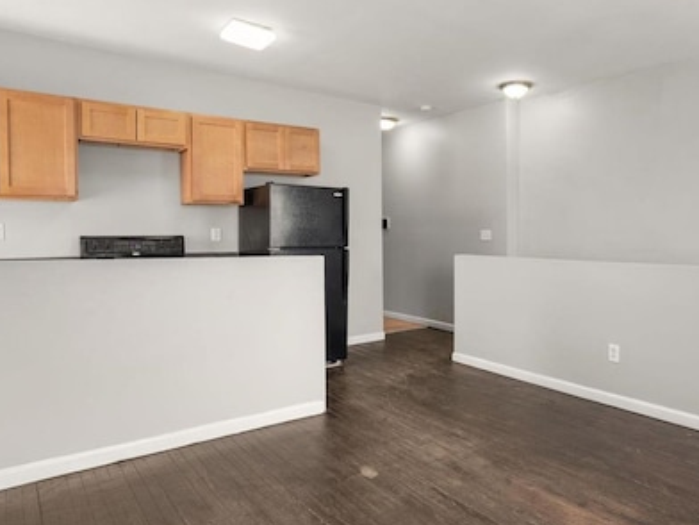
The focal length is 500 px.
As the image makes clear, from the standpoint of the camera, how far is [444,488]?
7.99ft

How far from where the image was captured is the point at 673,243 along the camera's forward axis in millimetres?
4090

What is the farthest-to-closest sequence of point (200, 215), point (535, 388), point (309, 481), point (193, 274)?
1. point (200, 215)
2. point (535, 388)
3. point (193, 274)
4. point (309, 481)

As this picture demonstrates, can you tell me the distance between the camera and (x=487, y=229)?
5.77 m

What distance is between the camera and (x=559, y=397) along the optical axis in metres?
3.65

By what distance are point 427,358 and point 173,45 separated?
352 centimetres

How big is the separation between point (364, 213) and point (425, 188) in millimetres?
1350

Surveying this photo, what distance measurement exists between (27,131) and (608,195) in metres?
4.82

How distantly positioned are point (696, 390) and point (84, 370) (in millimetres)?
3572

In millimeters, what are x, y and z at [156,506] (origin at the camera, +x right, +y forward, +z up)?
(-843, 2492, -1087)

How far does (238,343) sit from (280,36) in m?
2.29

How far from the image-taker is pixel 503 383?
4039 millimetres

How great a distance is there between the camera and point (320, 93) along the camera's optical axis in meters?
5.35

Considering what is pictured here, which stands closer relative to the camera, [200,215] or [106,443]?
[106,443]

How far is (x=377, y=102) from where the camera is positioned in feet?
18.6

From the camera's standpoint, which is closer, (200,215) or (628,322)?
(628,322)

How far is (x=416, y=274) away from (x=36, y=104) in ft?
14.8

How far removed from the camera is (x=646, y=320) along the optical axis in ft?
10.5

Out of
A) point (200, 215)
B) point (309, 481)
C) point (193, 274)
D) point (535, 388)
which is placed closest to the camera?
point (309, 481)

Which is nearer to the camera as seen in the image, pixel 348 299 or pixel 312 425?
pixel 312 425

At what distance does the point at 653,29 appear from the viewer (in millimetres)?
3331

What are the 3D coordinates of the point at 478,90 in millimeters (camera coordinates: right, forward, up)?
(1387, 5068, 1830)

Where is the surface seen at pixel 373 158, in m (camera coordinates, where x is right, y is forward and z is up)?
(0.31, 5.74, 1.21)
